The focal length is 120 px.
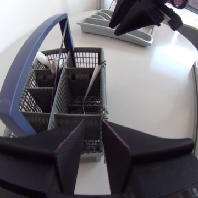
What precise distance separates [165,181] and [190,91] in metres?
0.425

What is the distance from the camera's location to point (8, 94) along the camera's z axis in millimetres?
81

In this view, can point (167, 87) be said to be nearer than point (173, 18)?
No

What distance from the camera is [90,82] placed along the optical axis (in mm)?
244

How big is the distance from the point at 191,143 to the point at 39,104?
0.252 metres

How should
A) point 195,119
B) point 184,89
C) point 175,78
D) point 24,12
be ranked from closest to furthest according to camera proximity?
point 195,119 → point 184,89 → point 175,78 → point 24,12

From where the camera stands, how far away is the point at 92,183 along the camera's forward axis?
0.208 meters

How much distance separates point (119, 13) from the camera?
0.630ft

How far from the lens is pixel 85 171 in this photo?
222 mm

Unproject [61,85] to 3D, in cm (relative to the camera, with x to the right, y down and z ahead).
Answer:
(-6.6, -2.3, 20.9)

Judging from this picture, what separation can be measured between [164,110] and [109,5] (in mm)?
1428

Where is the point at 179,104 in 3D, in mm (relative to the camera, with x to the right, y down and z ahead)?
(236, 21, 310)

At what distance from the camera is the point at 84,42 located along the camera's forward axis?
491 millimetres

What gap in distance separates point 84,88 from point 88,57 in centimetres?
7.5

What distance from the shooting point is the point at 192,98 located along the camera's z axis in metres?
0.323

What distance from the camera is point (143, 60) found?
421mm
